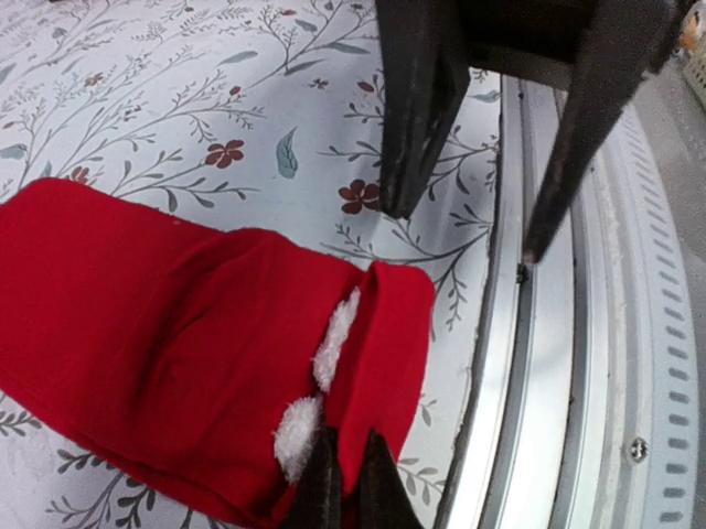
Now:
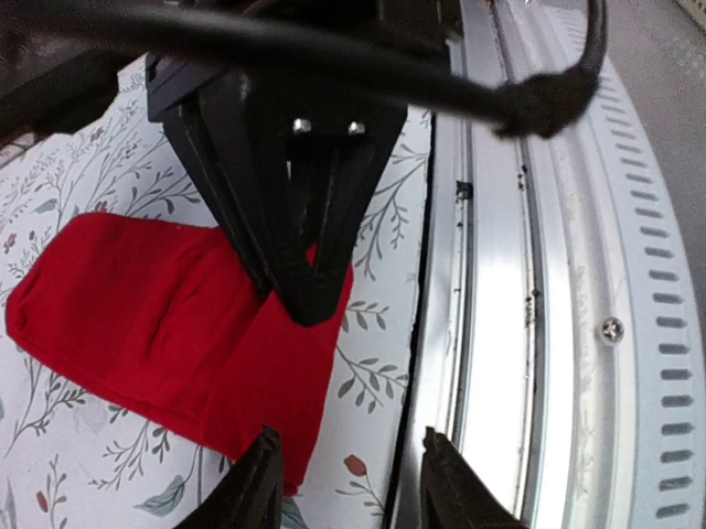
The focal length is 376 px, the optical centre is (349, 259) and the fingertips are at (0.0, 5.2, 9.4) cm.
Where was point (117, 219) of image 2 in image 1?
[98, 197]
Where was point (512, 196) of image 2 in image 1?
[565, 289]
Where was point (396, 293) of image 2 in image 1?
[446, 385]
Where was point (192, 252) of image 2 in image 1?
[201, 260]
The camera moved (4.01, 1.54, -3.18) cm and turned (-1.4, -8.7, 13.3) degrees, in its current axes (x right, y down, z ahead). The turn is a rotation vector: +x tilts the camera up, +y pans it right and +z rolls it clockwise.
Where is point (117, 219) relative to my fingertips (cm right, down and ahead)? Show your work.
Same point in image 1: (98, 197)
Lens distortion: too large to triangulate
Estimated depth ≈ 17.2 cm
Right of the camera ≈ -12.2 cm
Down from the camera ≈ -2.1 cm
From the fingertips = (right, down, depth) - fingertips = (-12.2, -2.1, 17.2) - (0.0, 5.2, 9.4) = (-12.2, -7.3, 7.8) cm
Between the fingers? no
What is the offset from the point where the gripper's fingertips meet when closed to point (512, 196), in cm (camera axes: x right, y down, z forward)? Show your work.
Same point in image 1: (565, 289)
Lens distortion: too large to triangulate
Estimated depth ≈ 15.8 cm
Right of the camera ≈ 7.4 cm
Down from the camera ≈ -2.8 cm
From the fingertips = (right, down, depth) - fingertips = (7.4, -2.8, 15.8) - (0.0, 5.2, 9.4) = (7.4, -8.0, 6.4) cm
Between the fingers? no
